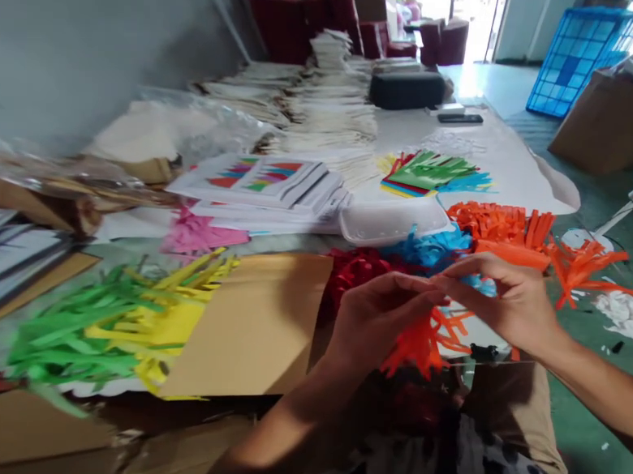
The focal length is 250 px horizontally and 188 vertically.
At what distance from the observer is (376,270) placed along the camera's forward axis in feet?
1.29

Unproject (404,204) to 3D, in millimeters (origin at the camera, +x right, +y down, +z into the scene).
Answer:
(174, -92, 517)

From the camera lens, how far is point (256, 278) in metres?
0.48

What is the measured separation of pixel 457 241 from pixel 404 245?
9.8 cm

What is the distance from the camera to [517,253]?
1.088 ft

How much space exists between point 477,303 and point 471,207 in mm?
417

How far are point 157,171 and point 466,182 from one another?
75.7 centimetres

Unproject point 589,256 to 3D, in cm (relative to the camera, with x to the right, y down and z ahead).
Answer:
(43.7, 3.4, 29.6)

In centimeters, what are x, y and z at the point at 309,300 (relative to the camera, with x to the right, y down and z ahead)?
(-1.1, 12.8, 40.7)

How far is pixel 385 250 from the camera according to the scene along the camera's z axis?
1.462ft

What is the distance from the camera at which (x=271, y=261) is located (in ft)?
1.66

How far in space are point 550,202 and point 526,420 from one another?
0.60m

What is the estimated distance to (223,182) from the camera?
1.848ft

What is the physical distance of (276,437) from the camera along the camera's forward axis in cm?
22.7

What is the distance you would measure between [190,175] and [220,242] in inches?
6.71

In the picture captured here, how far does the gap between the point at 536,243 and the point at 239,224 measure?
595 millimetres

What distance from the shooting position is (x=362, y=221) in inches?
19.96

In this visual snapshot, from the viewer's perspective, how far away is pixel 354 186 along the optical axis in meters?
0.65
